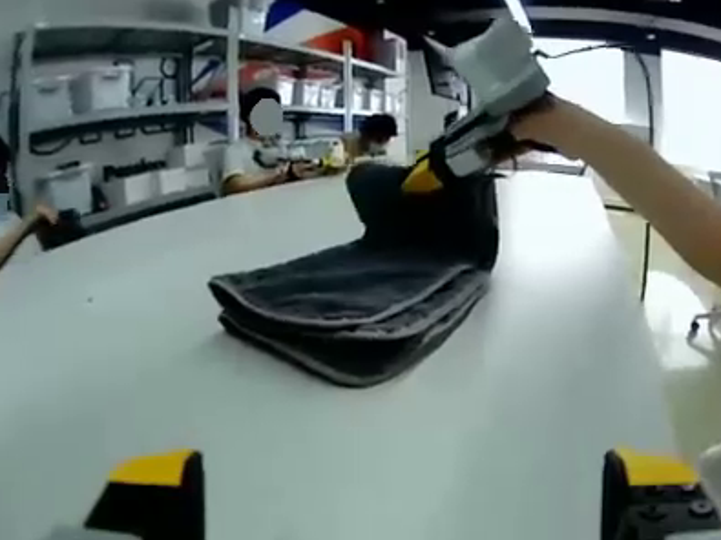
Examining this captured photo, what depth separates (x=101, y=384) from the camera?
0.247 metres

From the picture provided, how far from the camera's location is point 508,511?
137mm

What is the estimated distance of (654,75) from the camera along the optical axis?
3871 millimetres

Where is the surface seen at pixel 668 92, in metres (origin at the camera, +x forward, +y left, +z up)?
(3.814, -4.376, 2.715)

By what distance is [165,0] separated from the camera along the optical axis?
2.268 m

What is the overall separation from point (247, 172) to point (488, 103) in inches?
66.84

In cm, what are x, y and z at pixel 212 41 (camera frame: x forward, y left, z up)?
(236.1, 117.4, 169.1)

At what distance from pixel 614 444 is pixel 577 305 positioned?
0.617 ft

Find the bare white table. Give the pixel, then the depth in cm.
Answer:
[121, 371], 26.5 cm

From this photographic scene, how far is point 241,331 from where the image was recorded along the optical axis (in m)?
0.321

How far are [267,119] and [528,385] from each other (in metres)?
1.950

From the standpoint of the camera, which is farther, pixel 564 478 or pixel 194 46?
pixel 194 46

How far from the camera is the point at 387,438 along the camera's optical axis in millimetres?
195

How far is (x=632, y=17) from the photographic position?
3394mm

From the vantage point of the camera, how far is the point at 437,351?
0.275 m

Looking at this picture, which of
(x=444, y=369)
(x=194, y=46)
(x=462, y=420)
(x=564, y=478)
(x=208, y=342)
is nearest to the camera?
(x=564, y=478)

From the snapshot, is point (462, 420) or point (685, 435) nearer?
point (462, 420)

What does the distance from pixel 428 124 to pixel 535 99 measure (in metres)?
5.582
